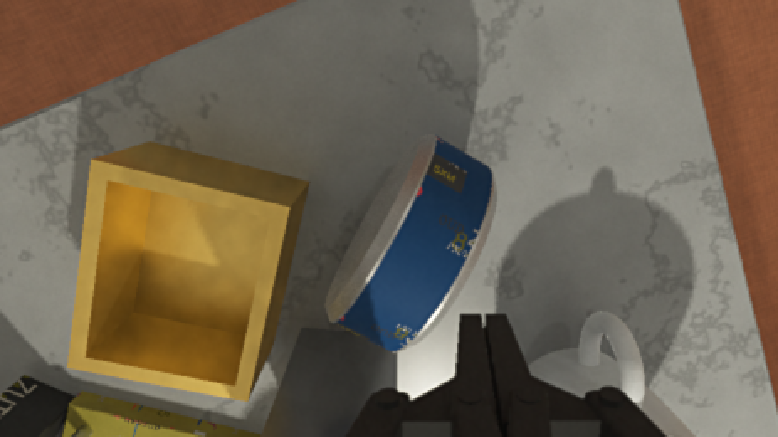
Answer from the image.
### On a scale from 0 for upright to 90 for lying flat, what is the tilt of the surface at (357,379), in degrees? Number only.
0

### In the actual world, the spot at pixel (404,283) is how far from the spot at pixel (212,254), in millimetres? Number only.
121

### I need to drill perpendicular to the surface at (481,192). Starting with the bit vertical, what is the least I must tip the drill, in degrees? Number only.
57

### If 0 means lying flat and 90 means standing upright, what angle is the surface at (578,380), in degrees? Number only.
83

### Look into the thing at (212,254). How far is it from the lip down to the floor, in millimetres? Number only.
40

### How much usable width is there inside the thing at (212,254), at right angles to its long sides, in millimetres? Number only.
61

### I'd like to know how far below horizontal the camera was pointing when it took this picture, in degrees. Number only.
73

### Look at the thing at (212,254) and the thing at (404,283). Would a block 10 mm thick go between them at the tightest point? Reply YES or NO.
YES.

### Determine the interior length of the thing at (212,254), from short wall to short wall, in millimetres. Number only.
77

